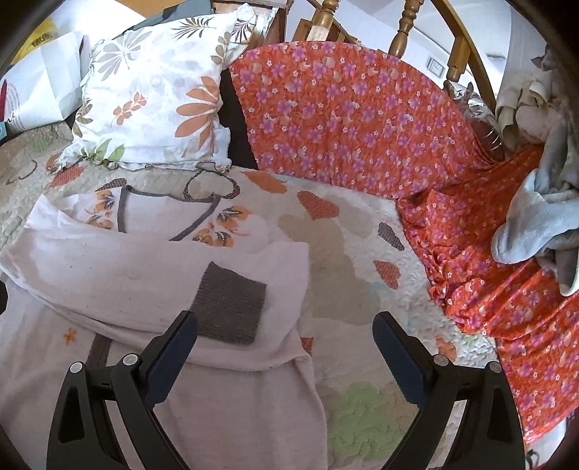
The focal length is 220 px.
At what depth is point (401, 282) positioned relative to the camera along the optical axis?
13.67 inches

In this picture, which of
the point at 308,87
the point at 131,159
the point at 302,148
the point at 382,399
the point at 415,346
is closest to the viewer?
the point at 415,346

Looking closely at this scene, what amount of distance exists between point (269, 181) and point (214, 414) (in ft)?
1.357

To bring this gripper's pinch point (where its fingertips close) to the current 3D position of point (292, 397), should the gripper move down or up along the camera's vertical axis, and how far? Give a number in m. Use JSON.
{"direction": "down", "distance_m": 0.097}

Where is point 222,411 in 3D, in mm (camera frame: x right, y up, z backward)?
(-52, -134, -141)

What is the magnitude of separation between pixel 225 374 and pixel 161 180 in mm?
345

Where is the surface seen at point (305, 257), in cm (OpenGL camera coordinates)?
(2.5, -1.1, -28.4)

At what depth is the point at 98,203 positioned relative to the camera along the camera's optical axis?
0.258 m

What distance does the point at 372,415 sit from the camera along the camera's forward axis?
0.169 meters

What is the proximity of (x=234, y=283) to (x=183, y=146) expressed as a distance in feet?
1.044

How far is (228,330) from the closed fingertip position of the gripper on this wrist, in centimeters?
8.7

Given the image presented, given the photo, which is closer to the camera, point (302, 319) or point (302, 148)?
point (302, 319)

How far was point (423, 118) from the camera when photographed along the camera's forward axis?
1.328 feet

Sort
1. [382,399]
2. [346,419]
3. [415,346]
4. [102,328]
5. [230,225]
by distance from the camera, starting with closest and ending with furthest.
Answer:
[415,346]
[102,328]
[346,419]
[382,399]
[230,225]

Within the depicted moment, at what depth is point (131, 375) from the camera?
0.174ft

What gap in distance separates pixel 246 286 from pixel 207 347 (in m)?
0.078

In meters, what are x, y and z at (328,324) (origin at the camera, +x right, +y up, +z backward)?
(0.050, -0.090, -0.251)

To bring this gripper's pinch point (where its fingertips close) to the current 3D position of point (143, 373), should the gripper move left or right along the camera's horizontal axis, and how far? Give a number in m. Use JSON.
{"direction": "left", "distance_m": 0.051}

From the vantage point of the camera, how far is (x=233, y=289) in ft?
0.722

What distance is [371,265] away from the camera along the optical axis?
1.153 feet

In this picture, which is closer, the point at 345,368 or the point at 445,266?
the point at 345,368

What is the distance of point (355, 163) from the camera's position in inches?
20.24

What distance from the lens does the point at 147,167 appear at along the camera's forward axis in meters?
0.355

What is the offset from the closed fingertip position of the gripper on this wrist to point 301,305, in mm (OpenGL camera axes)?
(16, -25, -108)

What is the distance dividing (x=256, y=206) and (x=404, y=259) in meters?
0.298

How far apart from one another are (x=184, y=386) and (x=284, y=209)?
0.308 metres

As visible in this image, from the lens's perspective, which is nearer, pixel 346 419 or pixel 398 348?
pixel 398 348
